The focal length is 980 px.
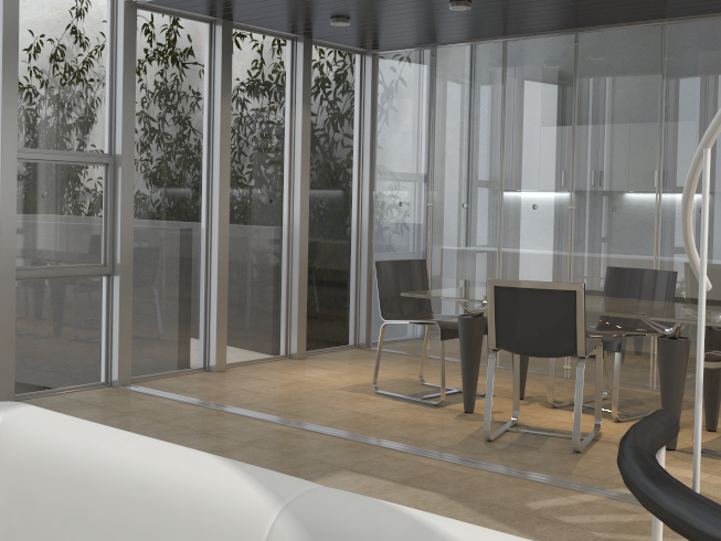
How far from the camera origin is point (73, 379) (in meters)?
6.67

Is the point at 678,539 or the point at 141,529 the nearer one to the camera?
the point at 141,529

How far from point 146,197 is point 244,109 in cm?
120

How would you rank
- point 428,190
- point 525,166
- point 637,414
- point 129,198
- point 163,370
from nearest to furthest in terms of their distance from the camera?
point 637,414, point 129,198, point 163,370, point 525,166, point 428,190

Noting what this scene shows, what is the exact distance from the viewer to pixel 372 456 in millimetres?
5163

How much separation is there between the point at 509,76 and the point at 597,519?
455 centimetres

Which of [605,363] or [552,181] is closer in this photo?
[605,363]

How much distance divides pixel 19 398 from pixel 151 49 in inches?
103

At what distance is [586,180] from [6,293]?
4272 millimetres

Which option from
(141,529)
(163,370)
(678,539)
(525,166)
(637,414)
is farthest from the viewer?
(525,166)

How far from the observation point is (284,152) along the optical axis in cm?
814

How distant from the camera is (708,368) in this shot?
551cm

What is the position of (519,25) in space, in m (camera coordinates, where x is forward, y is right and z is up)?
(7.39, 1.21, 1.86)

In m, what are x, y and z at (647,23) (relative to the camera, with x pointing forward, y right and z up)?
(7.14, 2.10, 1.81)

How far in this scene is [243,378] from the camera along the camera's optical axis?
732cm

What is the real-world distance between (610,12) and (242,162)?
3.00 metres

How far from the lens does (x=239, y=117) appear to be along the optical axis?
7.70m

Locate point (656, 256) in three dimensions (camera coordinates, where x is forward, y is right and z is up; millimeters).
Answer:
(7228, 2169, 104)

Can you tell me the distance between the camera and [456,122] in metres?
8.23

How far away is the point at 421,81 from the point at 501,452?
13.3 ft

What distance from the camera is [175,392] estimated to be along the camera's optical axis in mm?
6713

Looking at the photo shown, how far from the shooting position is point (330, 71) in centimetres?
852

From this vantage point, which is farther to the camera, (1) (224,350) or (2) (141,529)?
(1) (224,350)
